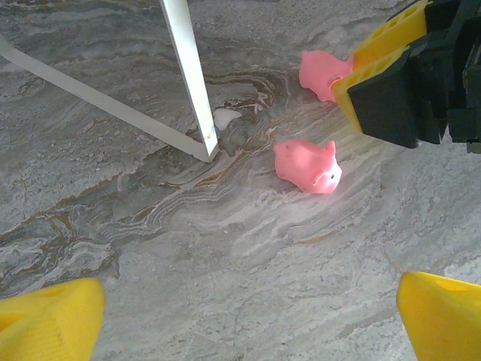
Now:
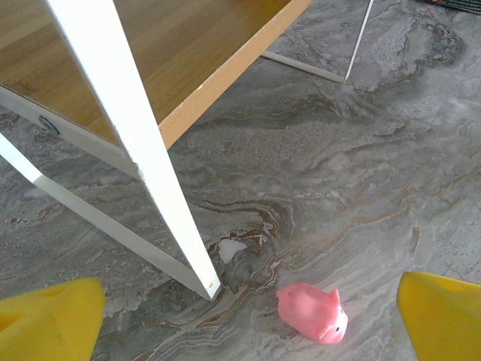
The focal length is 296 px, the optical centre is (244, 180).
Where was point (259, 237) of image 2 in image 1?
[254, 106]
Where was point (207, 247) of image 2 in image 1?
hidden
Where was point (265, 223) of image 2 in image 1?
[260, 93]
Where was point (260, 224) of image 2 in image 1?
[255, 94]
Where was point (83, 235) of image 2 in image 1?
[71, 108]
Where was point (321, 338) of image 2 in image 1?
[316, 183]
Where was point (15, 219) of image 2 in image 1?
out of view
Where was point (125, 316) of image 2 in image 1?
[123, 179]
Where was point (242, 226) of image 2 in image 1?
[236, 96]
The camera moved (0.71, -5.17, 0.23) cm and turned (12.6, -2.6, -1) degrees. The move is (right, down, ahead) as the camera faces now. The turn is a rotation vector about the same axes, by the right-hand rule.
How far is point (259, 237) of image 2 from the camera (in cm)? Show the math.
Match in image 1: (254, 106)
Lens distortion: small
Corrected for the turn = (254, 106) rotated by (-12.6, 2.6, 1) degrees = (268, 173)
Shift in y = 173 - 237 = -64 px
Pixels from centre = 173 - 180 = -7 px
Depth = (focal length · move down - pixels from centre · move ahead) / shift = (296 · (-5.17) - (-7) · 0.23) / (-64) = (-1530.32 - (-1.61)) / (-64) = -1528.71 / (-64) = 23.9 cm
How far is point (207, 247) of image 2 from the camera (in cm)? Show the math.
Match in image 1: hidden, so can't triangulate
Depth by eye ≈ 23.5 cm
